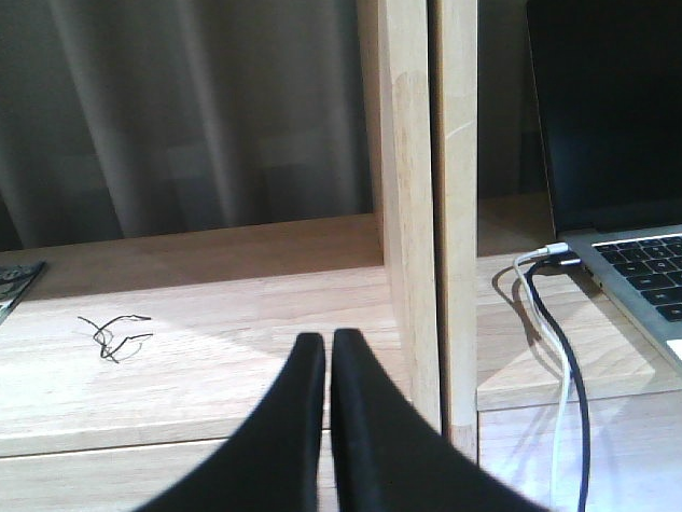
The estimated depth of the point at column 474, row 314 from the camera is 317 mm.
The 3D distance between the point at column 68, row 230 and the point at column 305, row 478 comes to 710 mm.
Out of the point at column 155, row 94 and the point at column 467, row 330, closest to the camera is the point at column 467, row 330.
Taking depth into account, the point at column 292, row 40 and the point at column 657, row 179 are 397 mm apart.
In camera coordinates, the point at column 657, row 179 has a depth of 491 mm.
Of the point at column 305, row 478 and the point at column 68, row 230, the one with the larger depth is the point at column 68, row 230.
The depth of the point at column 292, row 40 is 596 mm.
